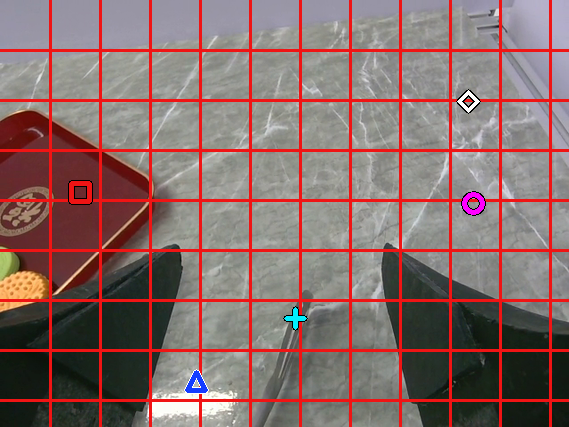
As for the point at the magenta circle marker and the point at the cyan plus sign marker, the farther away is the point at the magenta circle marker.
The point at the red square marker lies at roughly 13.0 inches from the camera.
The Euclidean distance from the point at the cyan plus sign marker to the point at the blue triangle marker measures 3.0 inches.
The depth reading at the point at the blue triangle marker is 8.9 inches.
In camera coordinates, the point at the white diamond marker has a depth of 13.7 inches.
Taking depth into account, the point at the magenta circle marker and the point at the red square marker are 13.8 inches apart.
